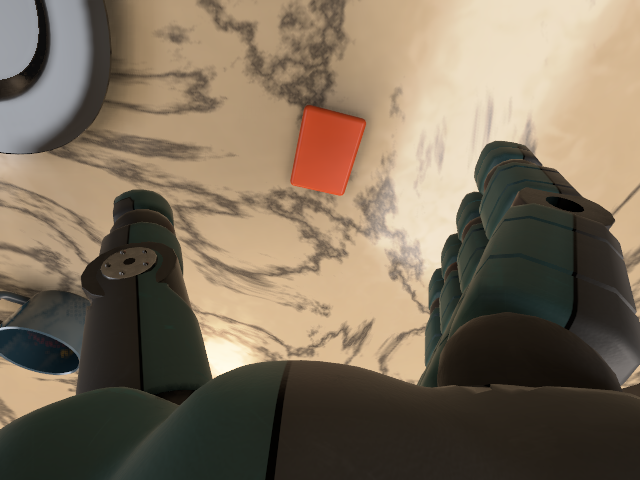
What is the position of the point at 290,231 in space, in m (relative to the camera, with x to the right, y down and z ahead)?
(-0.033, -0.009, 0.324)

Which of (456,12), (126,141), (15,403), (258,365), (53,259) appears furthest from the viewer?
(15,403)

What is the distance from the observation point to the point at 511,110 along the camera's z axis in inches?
9.81

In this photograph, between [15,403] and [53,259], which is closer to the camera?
[53,259]

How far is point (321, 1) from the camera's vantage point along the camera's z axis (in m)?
0.208

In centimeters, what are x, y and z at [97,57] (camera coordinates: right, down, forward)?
(-16.3, -13.4, 21.4)

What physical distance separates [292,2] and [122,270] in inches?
8.45

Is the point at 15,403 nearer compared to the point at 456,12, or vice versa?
the point at 456,12

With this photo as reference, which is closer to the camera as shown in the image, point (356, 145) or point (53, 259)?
point (356, 145)

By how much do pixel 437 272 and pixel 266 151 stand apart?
18.2 centimetres

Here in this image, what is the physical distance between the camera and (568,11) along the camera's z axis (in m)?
0.210

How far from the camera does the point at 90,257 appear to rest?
348 mm

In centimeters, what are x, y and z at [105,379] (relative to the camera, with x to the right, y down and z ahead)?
(-5.5, 3.6, 7.5)

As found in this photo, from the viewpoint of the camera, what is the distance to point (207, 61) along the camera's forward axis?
23.0 cm

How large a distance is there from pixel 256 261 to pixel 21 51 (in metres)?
0.260

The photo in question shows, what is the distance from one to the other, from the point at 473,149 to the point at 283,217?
19.5cm

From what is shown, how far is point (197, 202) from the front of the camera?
0.996ft

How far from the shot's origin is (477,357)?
4.8 cm

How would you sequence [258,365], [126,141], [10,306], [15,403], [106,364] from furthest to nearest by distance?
[15,403] → [10,306] → [126,141] → [106,364] → [258,365]

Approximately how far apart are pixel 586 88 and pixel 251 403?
0.338 m

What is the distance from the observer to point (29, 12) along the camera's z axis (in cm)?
20.9

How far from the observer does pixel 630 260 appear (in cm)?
34.5
